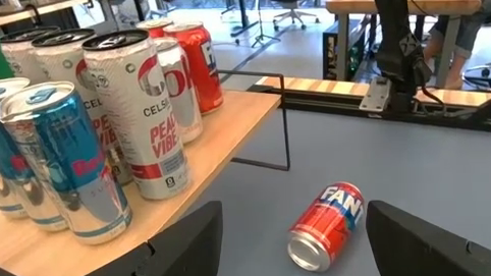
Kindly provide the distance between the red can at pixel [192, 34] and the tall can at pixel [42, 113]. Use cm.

Roughly 25.3cm.

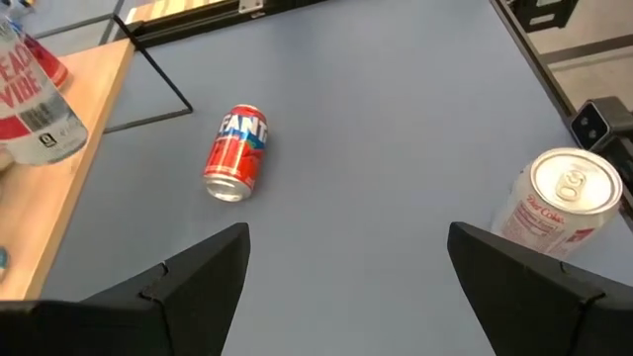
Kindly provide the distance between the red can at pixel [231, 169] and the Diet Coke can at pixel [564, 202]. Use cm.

Roughly 31.9cm.

